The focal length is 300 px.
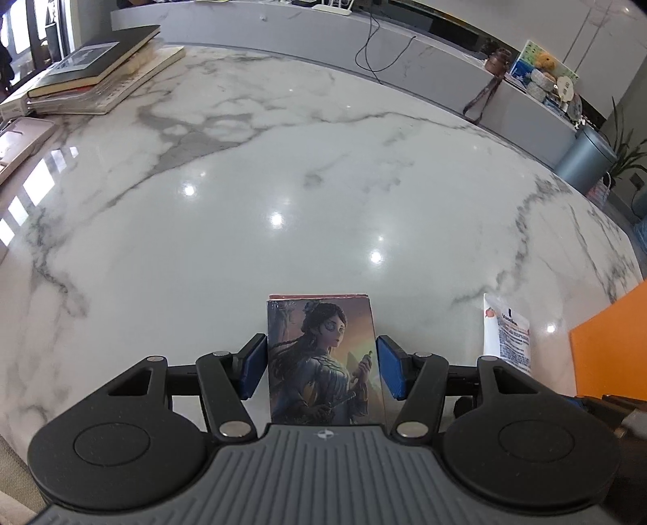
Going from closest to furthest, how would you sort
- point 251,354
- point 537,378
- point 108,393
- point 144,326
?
point 108,393, point 251,354, point 144,326, point 537,378

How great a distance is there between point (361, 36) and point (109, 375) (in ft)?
5.496

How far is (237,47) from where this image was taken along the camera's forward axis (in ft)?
4.533

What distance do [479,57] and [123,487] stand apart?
6.583 feet

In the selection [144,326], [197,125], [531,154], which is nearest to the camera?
[144,326]

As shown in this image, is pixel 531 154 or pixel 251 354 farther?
pixel 531 154

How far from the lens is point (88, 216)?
0.630ft

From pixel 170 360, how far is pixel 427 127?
0.390 metres

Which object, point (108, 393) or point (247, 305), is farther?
point (247, 305)

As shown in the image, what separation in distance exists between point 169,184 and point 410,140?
0.267 meters

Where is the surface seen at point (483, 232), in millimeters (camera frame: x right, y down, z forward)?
(156, -36, 266)

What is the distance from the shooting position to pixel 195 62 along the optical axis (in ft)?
1.189

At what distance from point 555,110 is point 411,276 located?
182.3 centimetres

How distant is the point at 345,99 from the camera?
1.152 feet

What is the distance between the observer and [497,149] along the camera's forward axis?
0.380 metres

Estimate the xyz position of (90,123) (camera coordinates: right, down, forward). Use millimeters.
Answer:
(-290, -181, 254)

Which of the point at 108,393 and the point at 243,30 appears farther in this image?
the point at 243,30

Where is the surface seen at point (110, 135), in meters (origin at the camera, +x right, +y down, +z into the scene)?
(-0.238, -0.149, 0.246)

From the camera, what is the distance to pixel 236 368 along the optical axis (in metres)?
0.104

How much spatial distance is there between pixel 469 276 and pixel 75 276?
0.312 meters

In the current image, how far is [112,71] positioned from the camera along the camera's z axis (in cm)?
25.8

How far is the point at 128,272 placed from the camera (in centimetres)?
17.7

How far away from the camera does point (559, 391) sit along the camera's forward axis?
19.1cm
